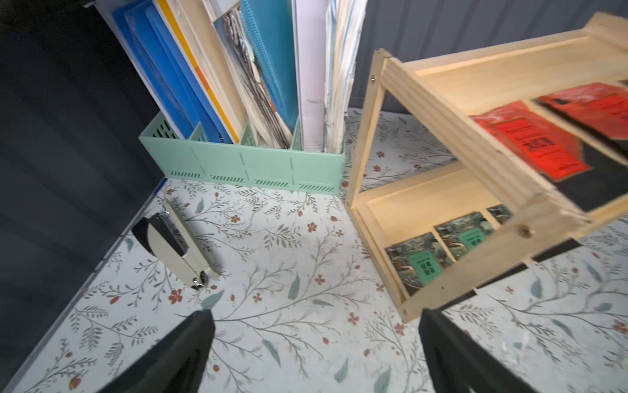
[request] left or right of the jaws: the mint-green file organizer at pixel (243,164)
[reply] left
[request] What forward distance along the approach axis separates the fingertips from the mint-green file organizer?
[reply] approx. 0.282 metres
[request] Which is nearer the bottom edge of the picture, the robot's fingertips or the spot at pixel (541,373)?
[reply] the spot at pixel (541,373)
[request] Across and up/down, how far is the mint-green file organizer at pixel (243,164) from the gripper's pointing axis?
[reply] left 0.116 metres, down 0.032 metres
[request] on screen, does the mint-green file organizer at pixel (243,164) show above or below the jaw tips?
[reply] above
